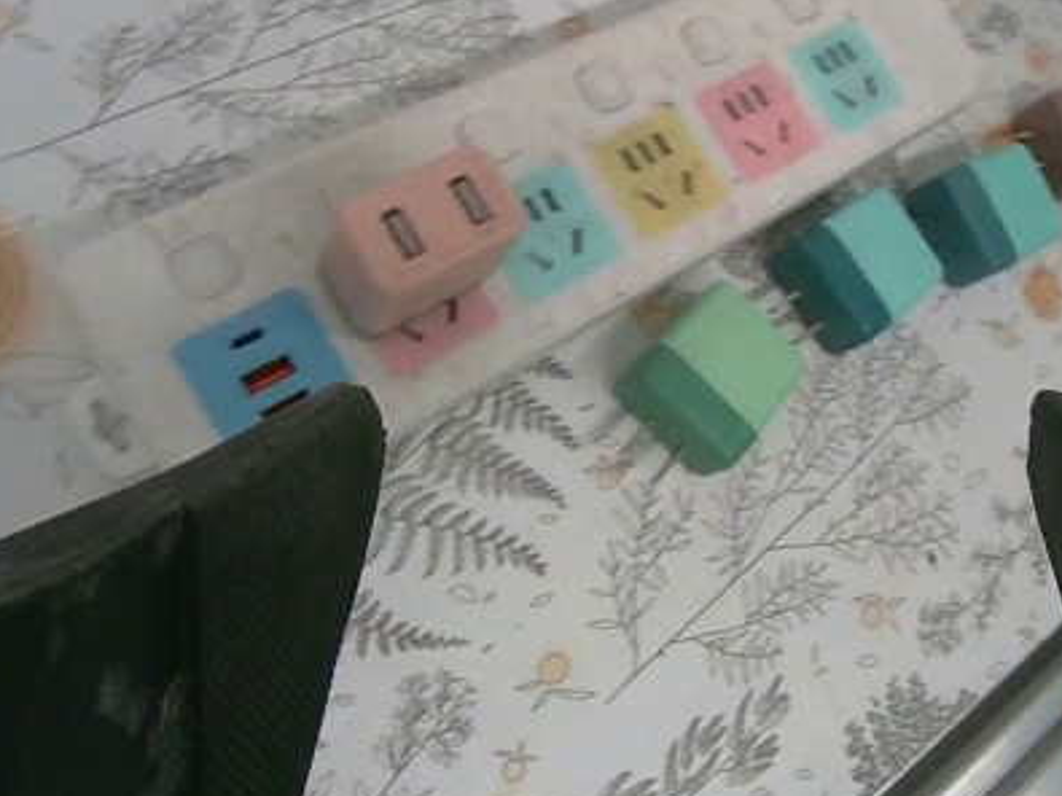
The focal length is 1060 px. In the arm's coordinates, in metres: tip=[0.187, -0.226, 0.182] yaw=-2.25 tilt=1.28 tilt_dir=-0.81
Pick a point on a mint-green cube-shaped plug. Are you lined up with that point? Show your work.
Mint-green cube-shaped plug: at (711, 383)
Going straight down, the gripper lands at: (455, 547)
Error right in the image ≈ 0.065 m
Error up in the image ≈ 0.049 m
Image right, in the arm's axes = (cos(yaw), sin(yaw)) = (cos(-2.25), sin(-2.25)) = (-0.628, -0.778)
Image up, in the arm's axes = (-sin(yaw), cos(yaw)) = (0.778, -0.628)
Move = error right * image right + error up * image up = 0.065 * (-0.628, -0.778) + 0.049 * (0.778, -0.628) = (-0.003, -0.081) m
Target = tip + move = (0.187, -0.226) + (-0.003, -0.081) = (0.184, -0.307) m
Length of the move = sqrt((-0.003)^2 + (-0.081)^2) = 0.081 m
Lined up (within 0.02 m)? 0.081 >= 0.02, so no
